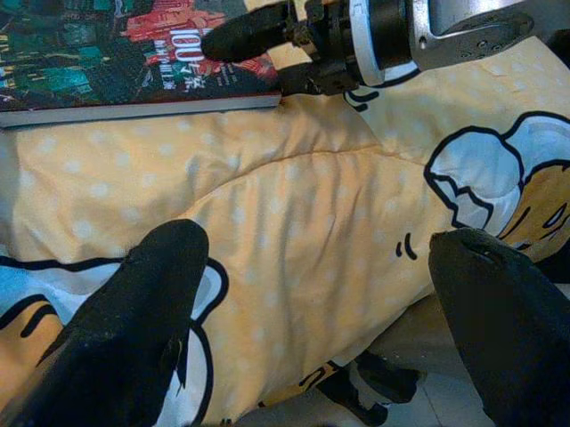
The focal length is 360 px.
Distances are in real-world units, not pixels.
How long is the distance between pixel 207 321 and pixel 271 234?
0.076 metres

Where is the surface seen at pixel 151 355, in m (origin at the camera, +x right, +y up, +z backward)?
(-0.026, -0.027, -0.068)

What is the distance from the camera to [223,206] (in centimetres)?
25.6

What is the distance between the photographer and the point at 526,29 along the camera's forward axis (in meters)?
0.200

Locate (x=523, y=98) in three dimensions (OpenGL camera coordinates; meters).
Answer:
(0.235, 0.116, -0.359)

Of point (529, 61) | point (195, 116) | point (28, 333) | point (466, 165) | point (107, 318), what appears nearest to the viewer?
point (107, 318)

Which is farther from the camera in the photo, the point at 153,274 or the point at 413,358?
the point at 413,358

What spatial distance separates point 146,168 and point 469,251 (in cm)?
21.7

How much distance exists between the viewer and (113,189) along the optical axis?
23.7 cm

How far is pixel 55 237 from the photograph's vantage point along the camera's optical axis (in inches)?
8.88

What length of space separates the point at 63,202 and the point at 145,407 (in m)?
0.204

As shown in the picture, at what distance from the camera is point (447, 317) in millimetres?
91

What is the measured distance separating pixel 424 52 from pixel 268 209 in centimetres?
14.4

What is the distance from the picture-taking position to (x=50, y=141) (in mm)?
241

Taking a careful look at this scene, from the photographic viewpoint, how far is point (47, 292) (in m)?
0.227

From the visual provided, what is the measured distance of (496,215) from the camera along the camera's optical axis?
340 millimetres

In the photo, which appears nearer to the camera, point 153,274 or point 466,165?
point 153,274

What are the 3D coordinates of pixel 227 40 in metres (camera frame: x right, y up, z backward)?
(-0.042, 0.120, -0.249)

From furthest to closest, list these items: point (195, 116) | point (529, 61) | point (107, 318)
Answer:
point (529, 61)
point (195, 116)
point (107, 318)

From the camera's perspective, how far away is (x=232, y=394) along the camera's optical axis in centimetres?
25.7

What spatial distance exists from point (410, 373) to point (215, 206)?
1.249 feet

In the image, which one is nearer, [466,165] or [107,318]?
[107,318]

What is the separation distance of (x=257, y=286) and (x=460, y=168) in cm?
20.8
